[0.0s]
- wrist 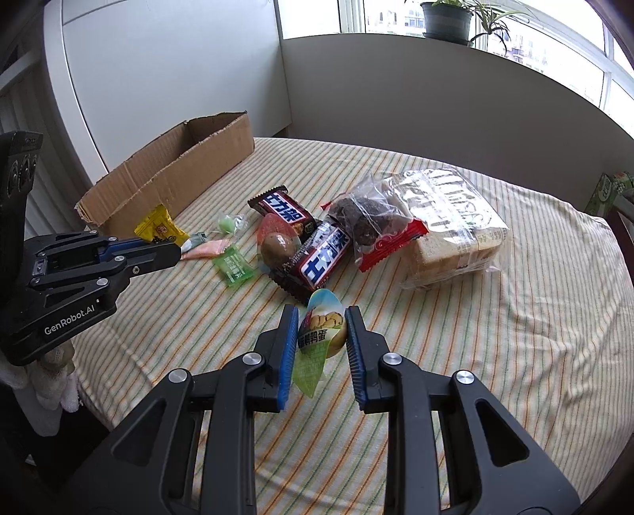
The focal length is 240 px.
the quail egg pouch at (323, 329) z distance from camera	10.1 cm.
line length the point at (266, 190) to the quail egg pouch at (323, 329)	20.4 cm.
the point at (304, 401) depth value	12.2 cm.
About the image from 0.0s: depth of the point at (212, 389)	6.5 cm.
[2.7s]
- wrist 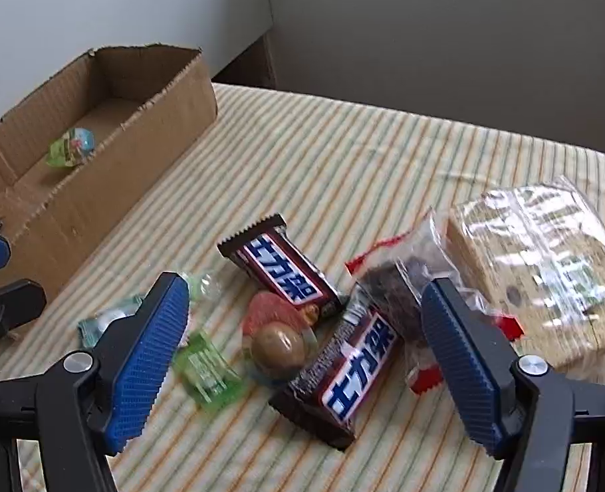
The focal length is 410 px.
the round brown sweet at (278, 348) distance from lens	18.8 cm.
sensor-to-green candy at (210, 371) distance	20.0 cm.
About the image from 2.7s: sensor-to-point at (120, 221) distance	27.6 cm.
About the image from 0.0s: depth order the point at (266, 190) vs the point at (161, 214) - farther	The point at (266, 190).
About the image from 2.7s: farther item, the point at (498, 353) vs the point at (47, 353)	The point at (47, 353).
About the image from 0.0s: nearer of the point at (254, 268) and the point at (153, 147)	The point at (254, 268).
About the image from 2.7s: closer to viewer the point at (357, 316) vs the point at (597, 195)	The point at (357, 316).
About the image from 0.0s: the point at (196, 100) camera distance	42.5 cm.
